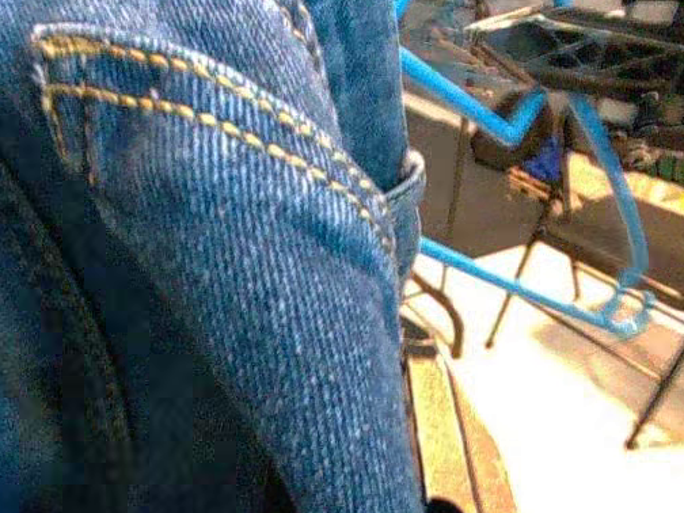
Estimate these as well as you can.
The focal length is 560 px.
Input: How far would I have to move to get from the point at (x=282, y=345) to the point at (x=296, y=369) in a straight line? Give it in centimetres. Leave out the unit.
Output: 0.3
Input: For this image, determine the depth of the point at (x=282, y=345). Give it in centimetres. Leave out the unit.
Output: 6.1
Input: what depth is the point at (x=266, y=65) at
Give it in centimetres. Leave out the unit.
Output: 6.9
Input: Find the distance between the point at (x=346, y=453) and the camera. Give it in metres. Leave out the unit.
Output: 0.061
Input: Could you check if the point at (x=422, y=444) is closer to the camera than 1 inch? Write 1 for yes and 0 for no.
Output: 0
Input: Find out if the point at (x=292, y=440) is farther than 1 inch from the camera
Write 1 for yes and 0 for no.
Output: 1
